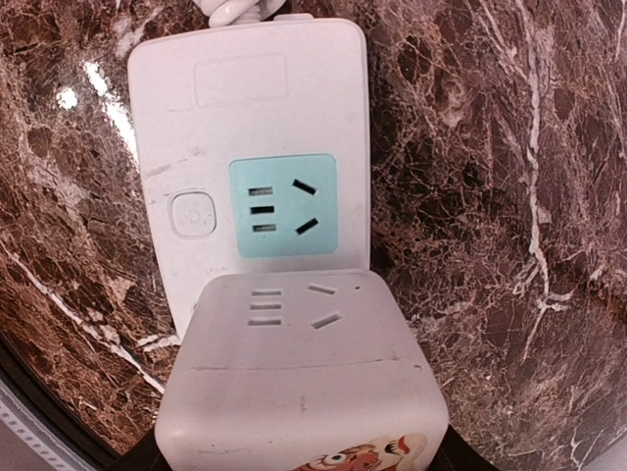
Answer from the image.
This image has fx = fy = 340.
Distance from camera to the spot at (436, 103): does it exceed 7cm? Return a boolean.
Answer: True
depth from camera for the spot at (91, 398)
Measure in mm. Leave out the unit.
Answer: 183
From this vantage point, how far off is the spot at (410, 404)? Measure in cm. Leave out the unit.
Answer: 5.2
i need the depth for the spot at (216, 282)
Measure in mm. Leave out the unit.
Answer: 94
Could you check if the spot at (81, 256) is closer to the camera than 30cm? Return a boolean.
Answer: True
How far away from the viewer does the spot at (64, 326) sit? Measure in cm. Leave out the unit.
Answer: 16.1
